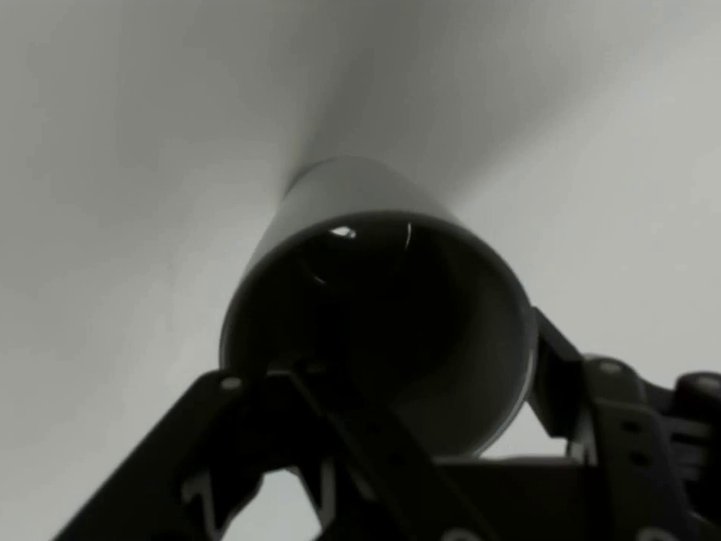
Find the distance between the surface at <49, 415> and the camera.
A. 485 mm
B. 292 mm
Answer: B.
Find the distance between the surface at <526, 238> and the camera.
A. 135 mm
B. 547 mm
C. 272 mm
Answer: C.
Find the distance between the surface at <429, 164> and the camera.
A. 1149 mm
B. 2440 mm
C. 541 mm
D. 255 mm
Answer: D.
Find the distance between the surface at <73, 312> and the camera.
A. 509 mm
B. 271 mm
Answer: B.
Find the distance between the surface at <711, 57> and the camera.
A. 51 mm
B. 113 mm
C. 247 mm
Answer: C.
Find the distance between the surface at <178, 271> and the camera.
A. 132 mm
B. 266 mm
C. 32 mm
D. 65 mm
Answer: B.
